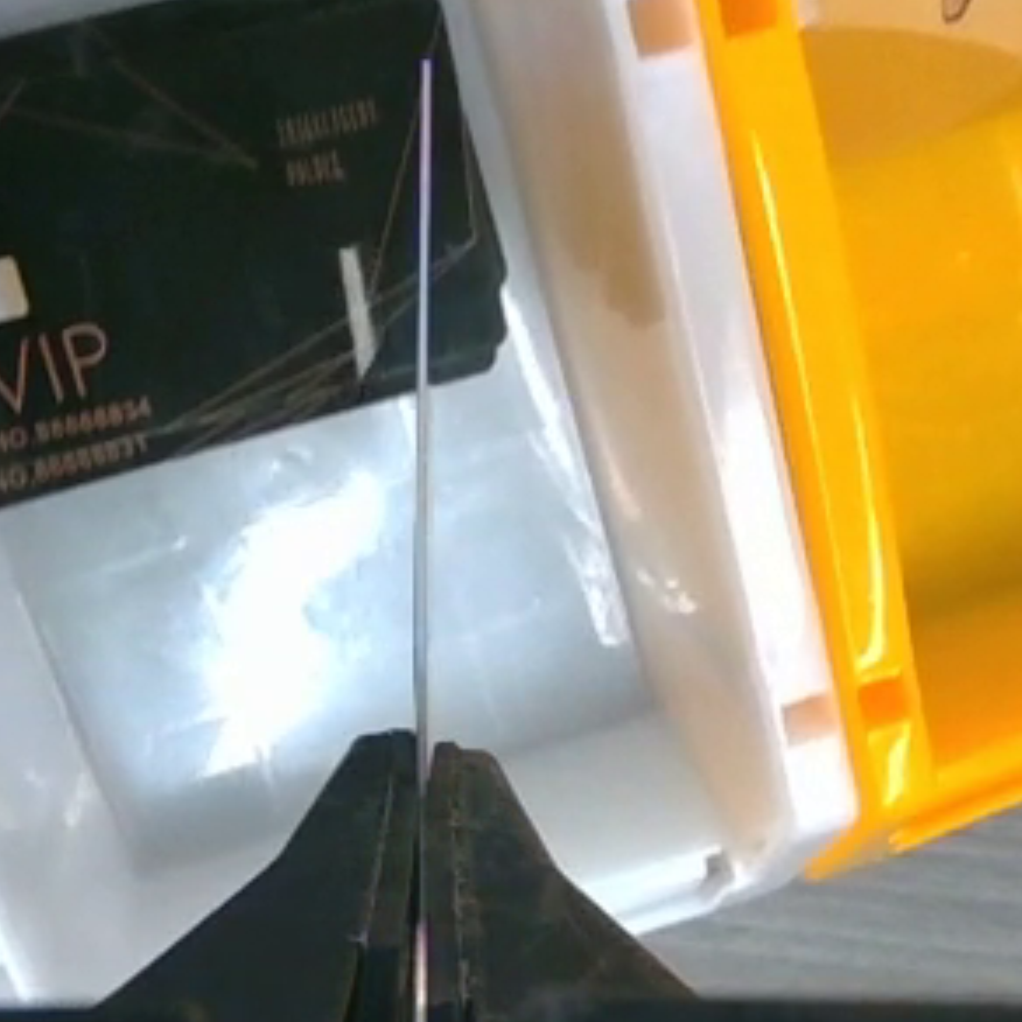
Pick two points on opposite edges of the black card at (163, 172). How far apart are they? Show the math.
Actual size ≈ 6.4 cm
Endpoints: (119, 11), (236, 440)
Apparent size = √((236 - 119)² + (440 - 11)²) = 445 px
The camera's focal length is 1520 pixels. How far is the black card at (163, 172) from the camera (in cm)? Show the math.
Distance = focal length × actual size / apparent size = 1520 × 6.4 / 445 = 21.9 cm
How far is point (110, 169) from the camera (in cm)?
21.9
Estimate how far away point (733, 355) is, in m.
0.18
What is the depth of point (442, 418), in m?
0.26
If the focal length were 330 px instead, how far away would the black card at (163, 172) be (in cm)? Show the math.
Distance = focal length × actual size / apparent size = 330 × 6.4 / 445 = 4.7 cm
